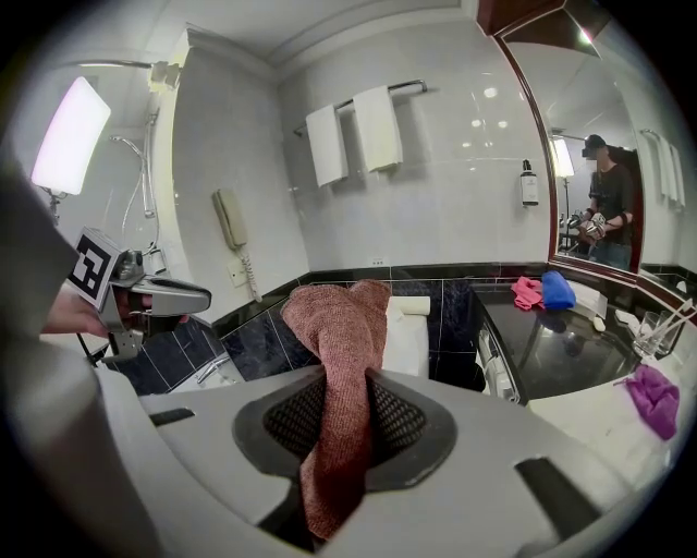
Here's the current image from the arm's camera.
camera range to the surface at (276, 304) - 0.705 meters
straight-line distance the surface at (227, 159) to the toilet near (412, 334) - 0.960 meters
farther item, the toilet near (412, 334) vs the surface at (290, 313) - the toilet near (412, 334)
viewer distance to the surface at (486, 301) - 0.474 meters
